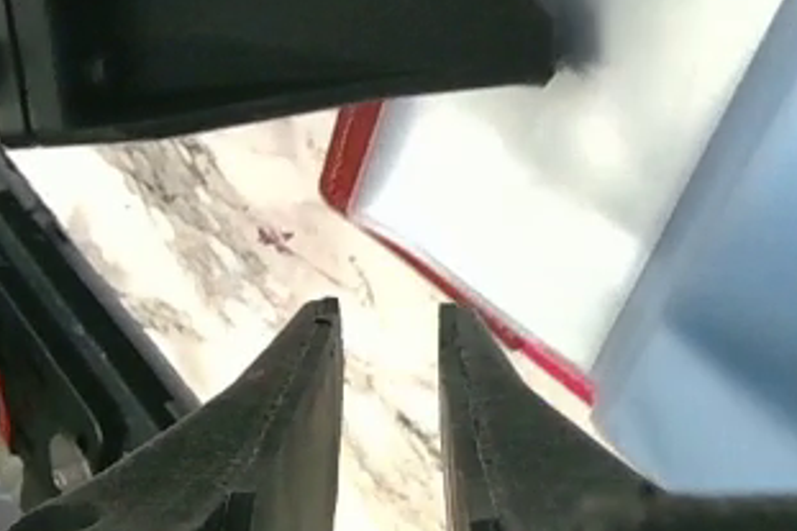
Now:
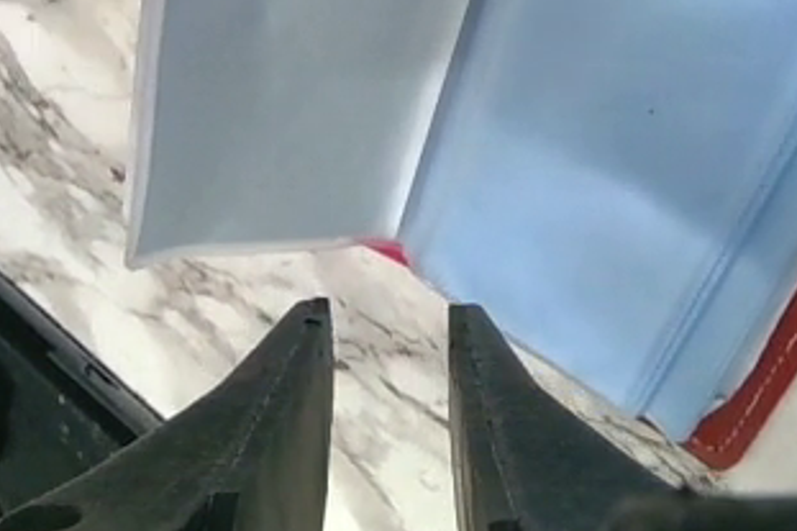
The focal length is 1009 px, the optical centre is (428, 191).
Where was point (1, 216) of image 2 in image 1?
[138, 258]
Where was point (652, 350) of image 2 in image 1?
out of view
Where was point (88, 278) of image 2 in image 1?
[216, 336]
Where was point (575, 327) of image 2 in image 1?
hidden
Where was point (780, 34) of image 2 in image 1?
out of view
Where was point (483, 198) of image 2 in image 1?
[692, 345]
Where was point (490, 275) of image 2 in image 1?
[688, 437]
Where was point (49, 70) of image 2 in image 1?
hidden
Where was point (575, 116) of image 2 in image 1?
out of view
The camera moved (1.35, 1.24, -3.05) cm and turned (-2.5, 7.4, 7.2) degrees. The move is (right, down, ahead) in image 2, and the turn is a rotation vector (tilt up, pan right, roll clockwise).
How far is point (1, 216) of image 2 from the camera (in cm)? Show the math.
In image 1: (138, 258)
Lens distortion: small
Without the rotation = (138, 258) rotated by (2.5, -7.4, -7.2) degrees = (1, 262)
Parallax in y = 262 − 216 = 46 px
Pixels from centre = 262 − 191 = 71 px
Depth = (focal length × move down − pixels from centre × move ahead) / parallax = (1009 × 1.24 − 71 × (-3.05)) / 46 = (1251.16 − (-216.55)) / 46 = 1467.71 / 46 = 31.9 cm
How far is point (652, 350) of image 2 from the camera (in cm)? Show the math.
In image 1: out of view, so can't triangulate
Estimated depth ≈ 19.1 cm
